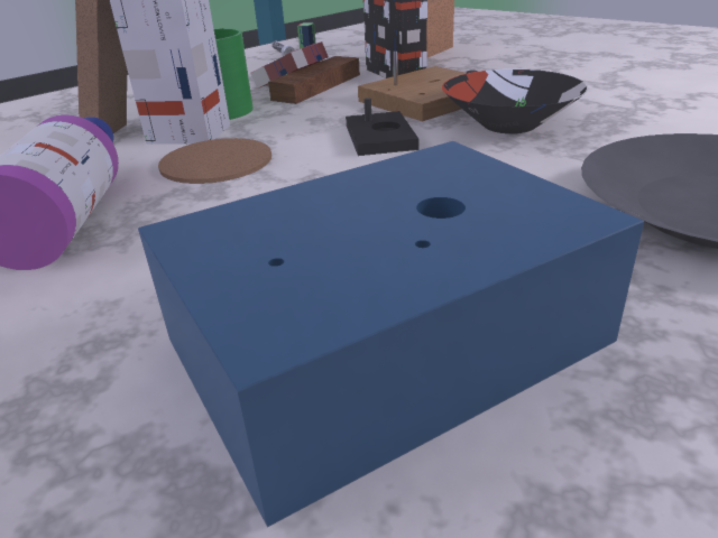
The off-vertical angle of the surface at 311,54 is 23 degrees.
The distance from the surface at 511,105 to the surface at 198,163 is 299 mm.
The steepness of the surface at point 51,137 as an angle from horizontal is 16 degrees.
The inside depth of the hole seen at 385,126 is 6 mm.
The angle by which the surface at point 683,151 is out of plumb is 62 degrees.
